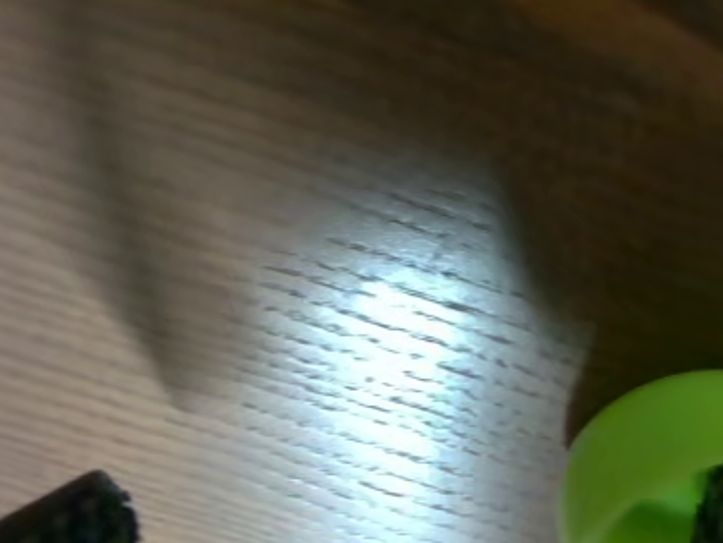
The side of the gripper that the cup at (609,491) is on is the right.
